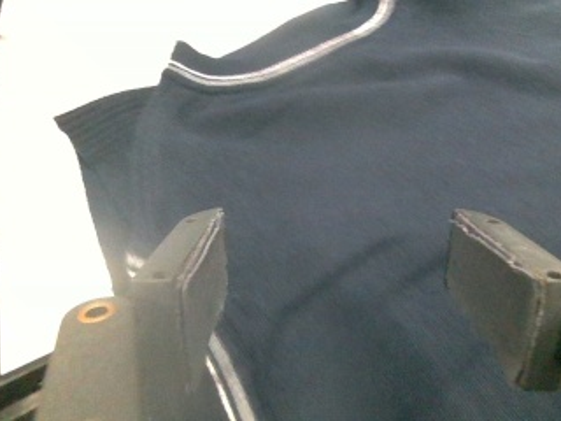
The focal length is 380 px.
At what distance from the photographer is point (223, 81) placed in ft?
0.701

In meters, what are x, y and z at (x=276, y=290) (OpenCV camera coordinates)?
(-0.002, 0.032, 0.154)

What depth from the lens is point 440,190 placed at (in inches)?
6.97

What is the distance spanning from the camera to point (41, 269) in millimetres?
170

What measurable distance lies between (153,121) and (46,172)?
0.062 meters

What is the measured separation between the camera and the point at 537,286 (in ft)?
0.209

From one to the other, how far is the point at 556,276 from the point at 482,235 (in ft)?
0.062

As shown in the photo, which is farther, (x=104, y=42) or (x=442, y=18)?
(x=104, y=42)

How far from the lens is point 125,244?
0.571ft

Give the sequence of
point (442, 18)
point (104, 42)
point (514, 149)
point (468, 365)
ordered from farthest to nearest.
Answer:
point (104, 42) > point (442, 18) > point (514, 149) > point (468, 365)

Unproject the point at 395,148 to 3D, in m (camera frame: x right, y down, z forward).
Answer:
(0.059, -0.032, 0.192)

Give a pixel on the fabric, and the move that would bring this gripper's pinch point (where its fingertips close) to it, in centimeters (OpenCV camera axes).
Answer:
[423, 158], offset (5.7, -3.4, 7.6)

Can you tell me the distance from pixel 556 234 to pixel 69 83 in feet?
0.951

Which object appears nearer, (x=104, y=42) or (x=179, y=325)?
(x=179, y=325)

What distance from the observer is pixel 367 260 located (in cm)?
15.7

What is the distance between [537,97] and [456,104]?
0.154ft

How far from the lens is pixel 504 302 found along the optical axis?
0.240 feet

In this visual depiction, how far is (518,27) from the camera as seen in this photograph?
24.0cm
